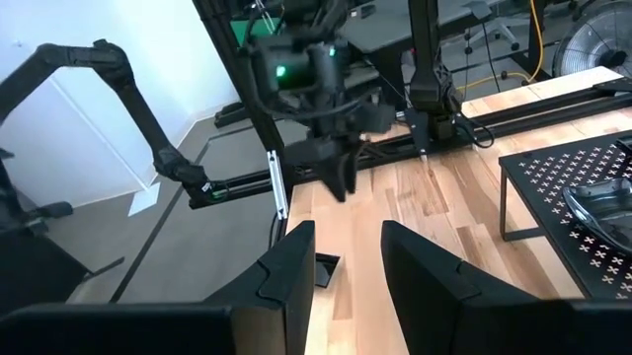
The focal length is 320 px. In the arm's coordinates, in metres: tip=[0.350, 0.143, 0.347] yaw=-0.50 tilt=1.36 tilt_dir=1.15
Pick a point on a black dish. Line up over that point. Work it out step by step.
Black dish: pixel (597, 201)
Going straight down, the gripper lands: below the picture
Offset right in the picture ≈ 0.192 m
Offset up in the picture ≈ 0.154 m
Picture right, in the arm's axes = (cos(yaw), sin(yaw)) = (cos(-0.50), sin(-0.50)) = (0.878, -0.479)
Picture up, in the arm's axes = (-sin(yaw), cos(yaw)) = (0.479, 0.878)
Move = offset right * picture right + offset up * picture up = 0.192 * (0.878, -0.479) + 0.154 * (0.479, 0.878) = (0.242, 0.043) m
Goal = tip + move = (0.350, 0.143) + (0.242, 0.043) = (0.592, 0.186) m
Length of the move = sqrt(0.242^2 + 0.043^2) = 0.246 m
Lined up already (within 0.02 m)? 0.246 >= 0.02, so no
